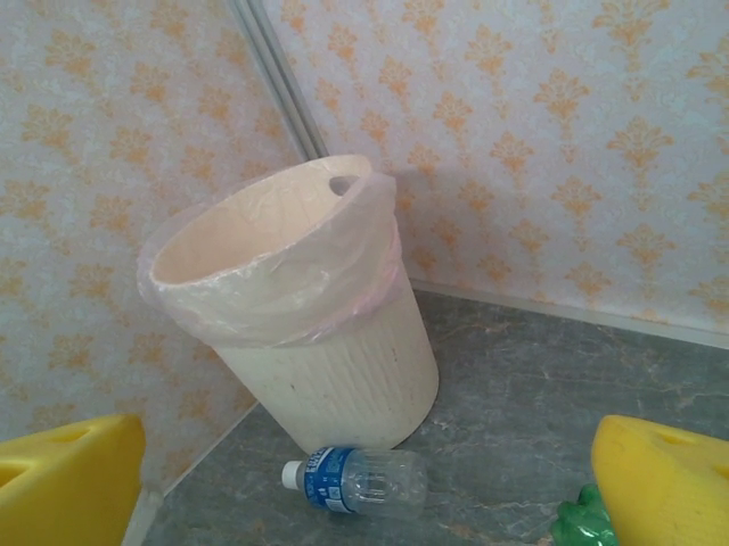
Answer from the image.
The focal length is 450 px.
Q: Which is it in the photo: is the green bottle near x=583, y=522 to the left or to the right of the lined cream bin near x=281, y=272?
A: Right.
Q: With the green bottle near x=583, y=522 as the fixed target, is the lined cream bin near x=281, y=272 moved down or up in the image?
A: Down.
